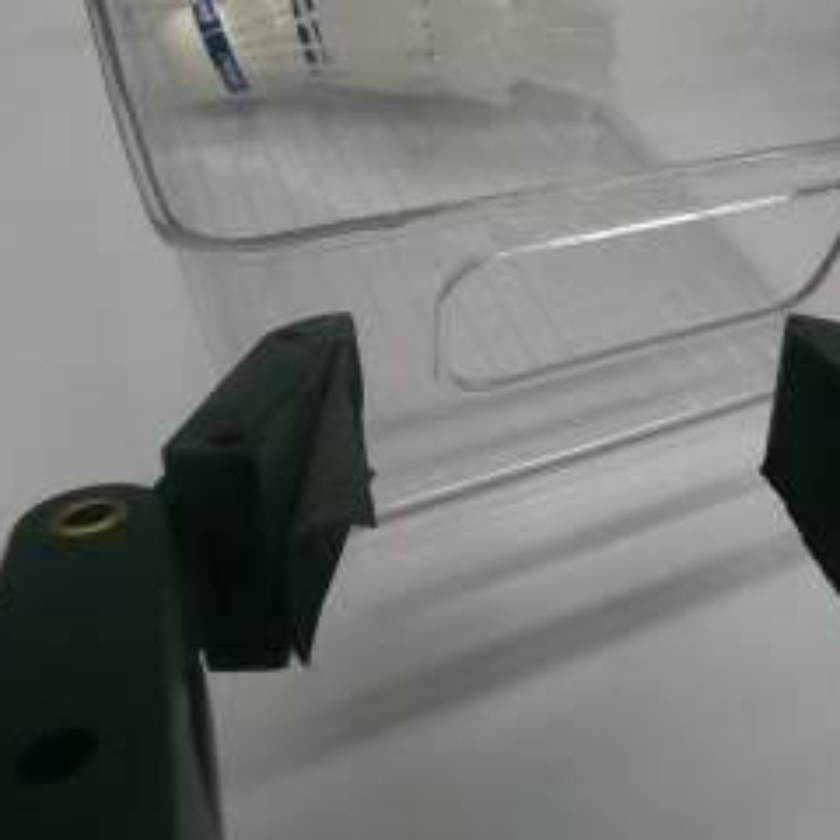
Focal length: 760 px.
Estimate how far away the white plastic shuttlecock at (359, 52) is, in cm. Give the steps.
Physical size ~ 16.9 cm
Edge pixels: (162, 52), (614, 52)
Size in the image = 614 - 162 = 452 px
Distance from the camera = focal length * physical size / size in the image = 760 * 16.9 / 452 = 28.4 cm
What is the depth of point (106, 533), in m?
0.070
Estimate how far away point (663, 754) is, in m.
0.137
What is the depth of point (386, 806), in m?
0.126
